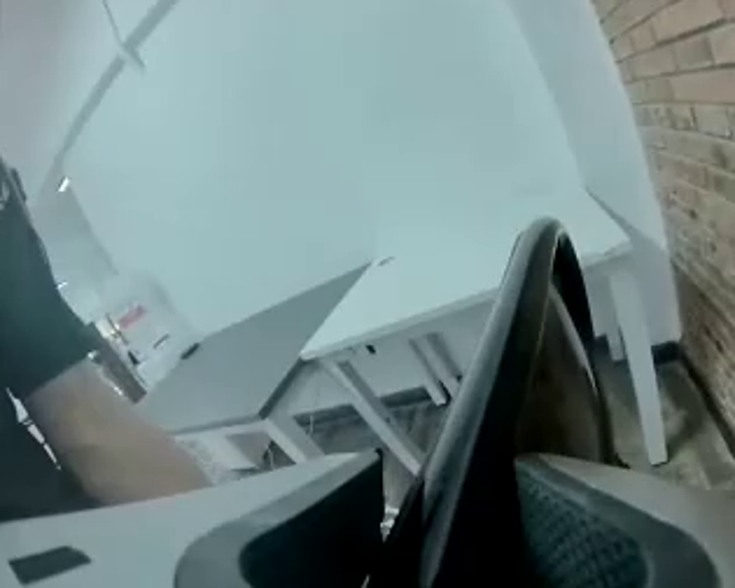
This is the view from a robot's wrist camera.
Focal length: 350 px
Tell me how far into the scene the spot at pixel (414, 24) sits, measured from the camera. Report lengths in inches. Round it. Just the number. 35
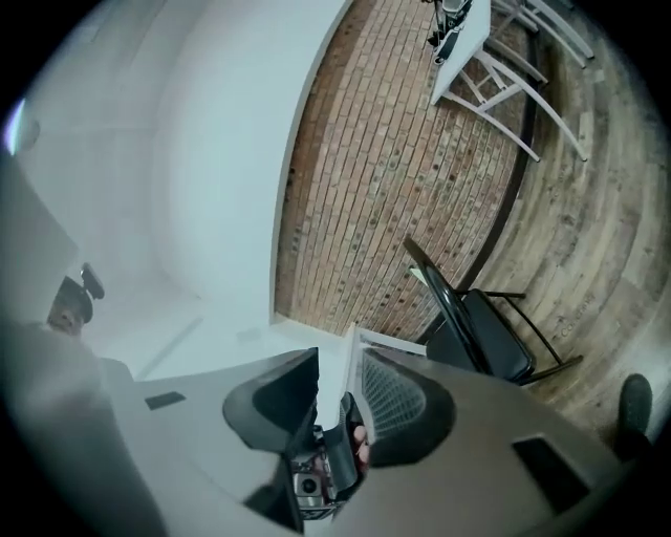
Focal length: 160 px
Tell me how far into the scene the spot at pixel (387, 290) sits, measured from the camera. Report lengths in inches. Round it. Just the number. 43
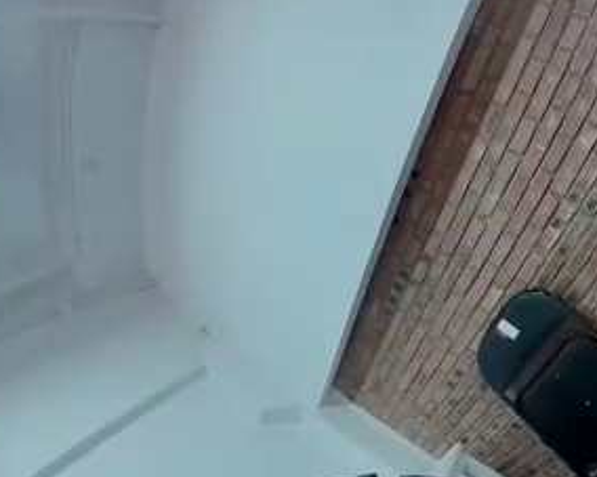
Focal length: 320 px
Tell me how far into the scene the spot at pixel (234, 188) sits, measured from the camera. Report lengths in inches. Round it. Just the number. 60
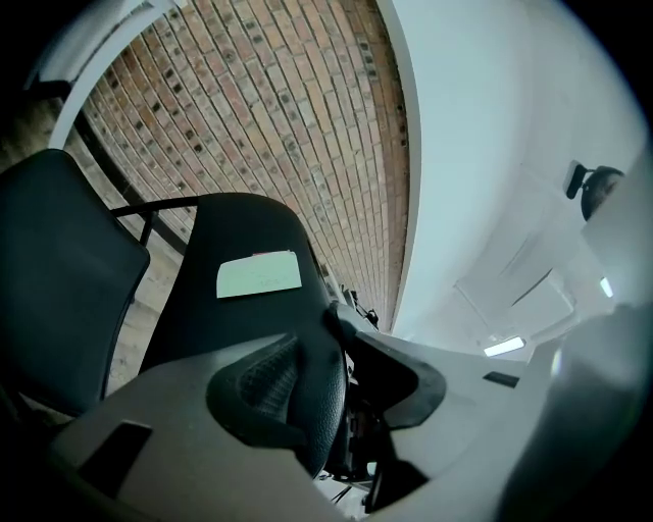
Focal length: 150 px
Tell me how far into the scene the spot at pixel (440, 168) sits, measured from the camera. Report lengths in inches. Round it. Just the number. 26
